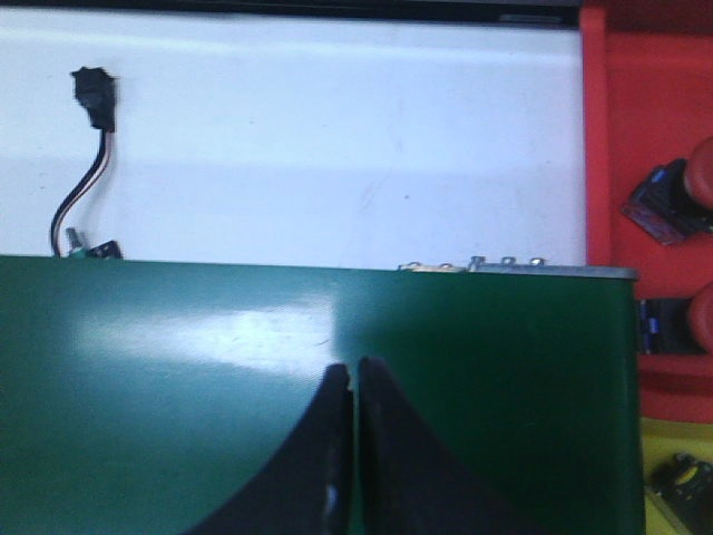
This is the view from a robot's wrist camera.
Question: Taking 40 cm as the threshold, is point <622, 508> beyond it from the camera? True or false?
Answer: false

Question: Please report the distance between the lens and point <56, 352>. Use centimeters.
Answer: 25.8 cm

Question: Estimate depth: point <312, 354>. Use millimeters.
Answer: 254 mm

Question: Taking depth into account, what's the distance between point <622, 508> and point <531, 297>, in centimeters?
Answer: 9.7 cm

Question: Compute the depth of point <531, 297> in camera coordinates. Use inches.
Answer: 10.0 in

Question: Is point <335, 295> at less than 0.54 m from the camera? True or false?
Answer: true

